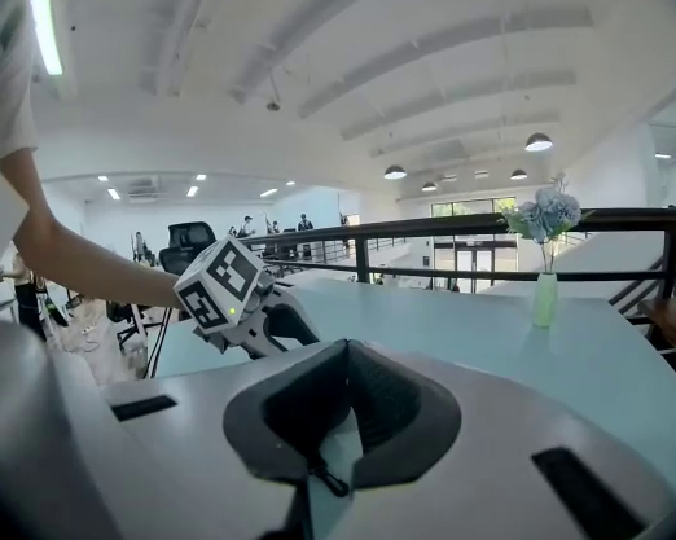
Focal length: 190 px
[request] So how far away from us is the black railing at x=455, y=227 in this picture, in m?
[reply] I'd say 0.629 m.
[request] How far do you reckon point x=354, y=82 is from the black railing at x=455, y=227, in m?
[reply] ~3.509 m
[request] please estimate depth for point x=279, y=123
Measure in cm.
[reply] I'd estimate 321.0 cm.
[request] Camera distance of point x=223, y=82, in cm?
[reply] Its depth is about 199.6 cm.
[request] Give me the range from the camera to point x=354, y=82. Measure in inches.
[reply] I'd estimate 95.7 in.
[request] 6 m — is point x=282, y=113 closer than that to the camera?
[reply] yes
